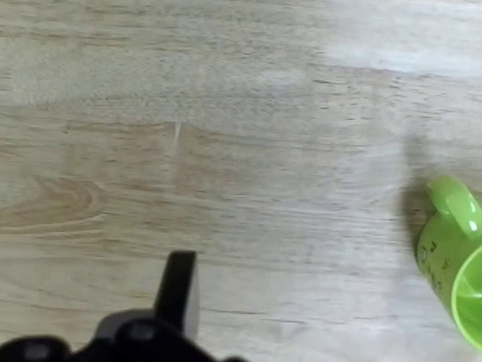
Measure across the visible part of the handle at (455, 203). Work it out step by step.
True span ≈ 4.7 cm
Edges: (436, 178), (479, 234)
Apparent span = √((479 − 436)² + (234 − 178)²) = 71 px
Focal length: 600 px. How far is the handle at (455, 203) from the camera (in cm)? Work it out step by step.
Depth = focal length × true span / apparent span = 600 × 4.7 / 71 = 39.7 cm
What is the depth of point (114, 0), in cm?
42.8
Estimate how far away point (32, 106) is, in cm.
44.9
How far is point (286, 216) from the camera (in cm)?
46.2
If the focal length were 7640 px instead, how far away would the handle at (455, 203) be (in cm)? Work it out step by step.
Depth = focal length × true span / apparent span = 7640 × 4.7 / 71 = 505.7 cm
